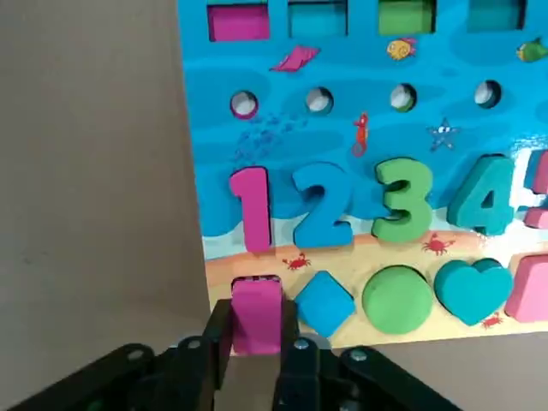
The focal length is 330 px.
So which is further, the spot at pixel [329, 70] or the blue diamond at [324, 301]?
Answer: The blue diamond at [324, 301].
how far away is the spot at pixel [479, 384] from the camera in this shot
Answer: Approx. 194 millimetres.
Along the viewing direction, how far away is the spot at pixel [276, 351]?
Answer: Approx. 154 millimetres.
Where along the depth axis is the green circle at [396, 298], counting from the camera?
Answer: Approx. 166 millimetres.
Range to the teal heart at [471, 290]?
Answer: Approx. 166 millimetres.
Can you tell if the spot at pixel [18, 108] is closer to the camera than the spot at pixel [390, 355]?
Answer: Yes.
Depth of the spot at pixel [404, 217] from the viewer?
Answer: Approx. 158 millimetres.
